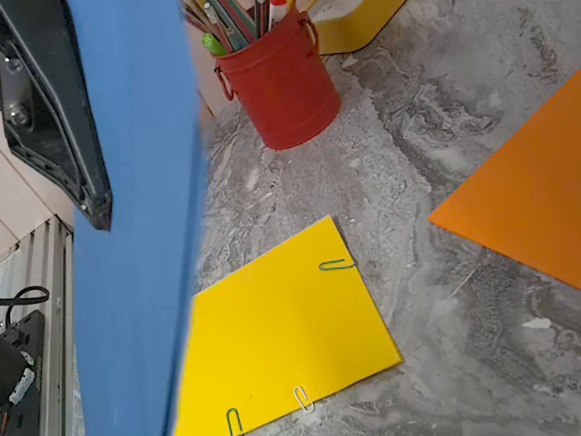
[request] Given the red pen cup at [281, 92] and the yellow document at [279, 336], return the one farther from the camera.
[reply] the red pen cup
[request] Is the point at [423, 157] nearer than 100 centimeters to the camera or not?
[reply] yes
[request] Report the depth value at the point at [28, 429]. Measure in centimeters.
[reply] 46.6 centimeters
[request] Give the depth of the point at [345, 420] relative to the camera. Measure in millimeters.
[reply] 355 millimeters
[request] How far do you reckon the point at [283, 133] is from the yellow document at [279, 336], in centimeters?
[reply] 23.6 centimeters
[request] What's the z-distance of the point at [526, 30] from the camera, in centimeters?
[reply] 54.7 centimeters
